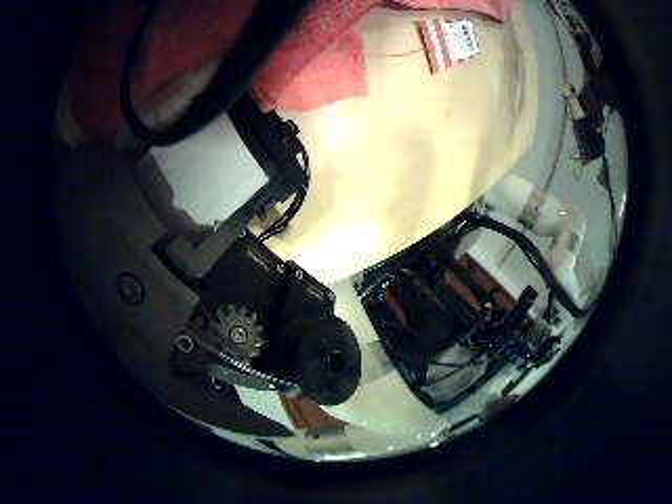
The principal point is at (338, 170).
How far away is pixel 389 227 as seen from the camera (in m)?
0.146

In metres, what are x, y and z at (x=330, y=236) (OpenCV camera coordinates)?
(-0.006, 0.054, 0.123)

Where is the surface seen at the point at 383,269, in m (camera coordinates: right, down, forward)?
(0.091, 0.203, 0.284)

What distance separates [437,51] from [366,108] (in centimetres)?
7.9

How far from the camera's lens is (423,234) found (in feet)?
0.592

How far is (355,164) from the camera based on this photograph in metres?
0.104

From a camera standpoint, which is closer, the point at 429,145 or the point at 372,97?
the point at 372,97

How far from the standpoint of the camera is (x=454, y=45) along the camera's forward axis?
9.0cm

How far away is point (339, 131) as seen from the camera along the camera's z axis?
9.1cm

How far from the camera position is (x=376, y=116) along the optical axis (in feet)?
0.313

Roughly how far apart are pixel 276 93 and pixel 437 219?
21.8 centimetres

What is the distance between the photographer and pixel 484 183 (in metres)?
0.204

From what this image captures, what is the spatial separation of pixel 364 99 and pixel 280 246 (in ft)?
0.391

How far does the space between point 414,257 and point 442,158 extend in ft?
0.884

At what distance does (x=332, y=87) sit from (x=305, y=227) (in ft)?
0.310

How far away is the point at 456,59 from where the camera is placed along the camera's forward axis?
0.097 meters

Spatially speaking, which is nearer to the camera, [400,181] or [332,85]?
[332,85]

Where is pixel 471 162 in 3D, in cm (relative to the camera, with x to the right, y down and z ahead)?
(16.5, -0.9, 16.0)

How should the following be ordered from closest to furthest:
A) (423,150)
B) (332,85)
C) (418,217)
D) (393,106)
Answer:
(332,85), (393,106), (423,150), (418,217)

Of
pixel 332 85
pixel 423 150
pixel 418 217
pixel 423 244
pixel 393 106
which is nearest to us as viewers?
pixel 332 85

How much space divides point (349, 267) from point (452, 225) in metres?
0.310

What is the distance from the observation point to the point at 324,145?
0.301 ft

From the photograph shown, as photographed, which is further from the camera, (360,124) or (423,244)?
(423,244)
